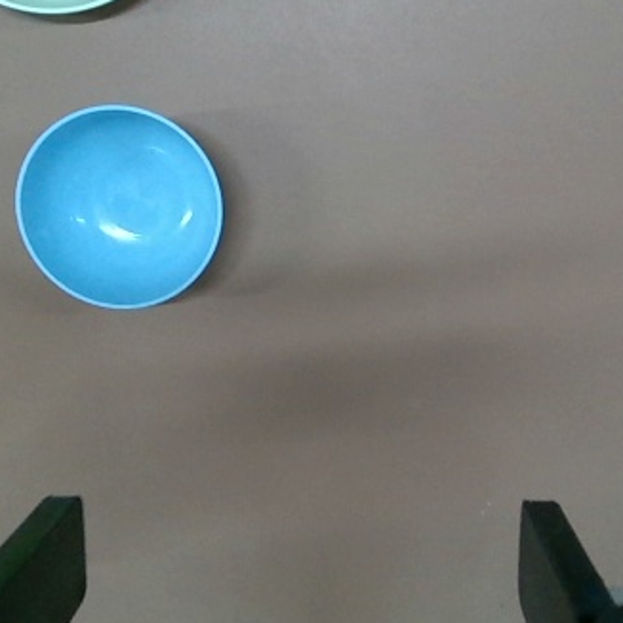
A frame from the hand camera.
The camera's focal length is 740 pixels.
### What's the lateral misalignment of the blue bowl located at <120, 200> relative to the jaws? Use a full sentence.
For the fingers to line up with the blue bowl located at <120, 200>, the hand should shift 6.0 inches to the left.

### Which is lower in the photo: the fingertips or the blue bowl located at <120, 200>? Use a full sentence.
The fingertips are lower in the photo.

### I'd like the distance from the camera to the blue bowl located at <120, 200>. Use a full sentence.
The z-distance from the camera to the blue bowl located at <120, 200> is 20.4 inches.

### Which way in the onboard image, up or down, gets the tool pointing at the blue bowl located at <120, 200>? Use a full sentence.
From the wrist cam's viewpoint, getting the tool on the blue bowl located at <120, 200> means going up.

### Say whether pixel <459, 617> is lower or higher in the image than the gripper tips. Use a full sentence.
Pixel <459, 617> is lower in the image.

